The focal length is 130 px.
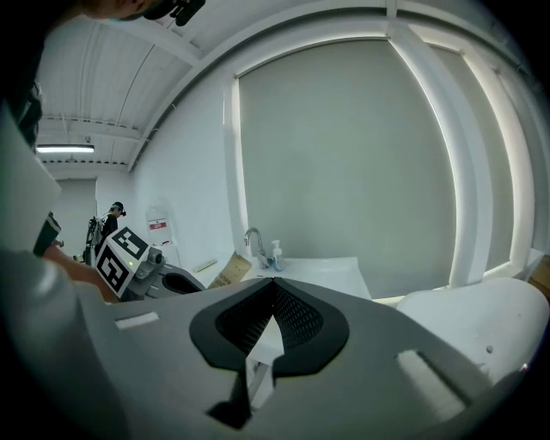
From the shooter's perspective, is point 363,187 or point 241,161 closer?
point 363,187

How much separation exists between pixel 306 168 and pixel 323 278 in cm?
65.6

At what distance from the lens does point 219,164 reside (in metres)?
0.882

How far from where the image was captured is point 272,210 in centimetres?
93.3

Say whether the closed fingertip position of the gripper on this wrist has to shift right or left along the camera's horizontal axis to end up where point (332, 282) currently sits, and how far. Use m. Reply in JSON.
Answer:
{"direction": "right", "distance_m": 0.262}

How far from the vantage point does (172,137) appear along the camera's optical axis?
121.6cm

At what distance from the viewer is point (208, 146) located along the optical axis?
0.925 m

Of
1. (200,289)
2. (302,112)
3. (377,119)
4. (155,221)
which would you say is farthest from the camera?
(155,221)

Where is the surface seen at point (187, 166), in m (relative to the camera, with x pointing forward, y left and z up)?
(1.067, 0.843, 0.485)

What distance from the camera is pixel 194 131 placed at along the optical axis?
1002mm

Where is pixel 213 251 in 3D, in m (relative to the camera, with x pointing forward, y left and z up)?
(0.995, 0.511, -0.285)

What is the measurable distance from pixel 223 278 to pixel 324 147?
2.861ft

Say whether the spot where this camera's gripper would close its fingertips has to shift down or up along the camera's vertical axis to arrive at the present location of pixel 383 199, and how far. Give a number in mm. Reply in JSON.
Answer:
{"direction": "up", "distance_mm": 153}

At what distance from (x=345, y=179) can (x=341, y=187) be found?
5.9 centimetres

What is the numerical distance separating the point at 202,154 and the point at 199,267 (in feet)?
2.971

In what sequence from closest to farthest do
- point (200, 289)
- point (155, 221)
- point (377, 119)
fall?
1. point (200, 289)
2. point (377, 119)
3. point (155, 221)

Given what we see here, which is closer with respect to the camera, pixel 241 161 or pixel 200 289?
pixel 200 289

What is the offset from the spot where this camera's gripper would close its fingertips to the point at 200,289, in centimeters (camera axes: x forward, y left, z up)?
(8.7, 12.5, -7.5)

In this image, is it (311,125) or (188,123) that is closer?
(311,125)

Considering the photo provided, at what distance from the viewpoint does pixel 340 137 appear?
69.6cm

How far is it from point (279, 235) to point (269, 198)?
10.68 inches

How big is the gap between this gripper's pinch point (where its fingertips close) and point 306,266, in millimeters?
637

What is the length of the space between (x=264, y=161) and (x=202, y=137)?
2.065 feet

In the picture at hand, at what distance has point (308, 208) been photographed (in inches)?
32.56

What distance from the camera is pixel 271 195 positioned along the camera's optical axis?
0.927 metres

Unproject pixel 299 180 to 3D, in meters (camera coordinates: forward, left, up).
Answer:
(0.834, -0.157, 0.237)

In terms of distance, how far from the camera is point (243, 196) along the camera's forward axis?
1008 millimetres
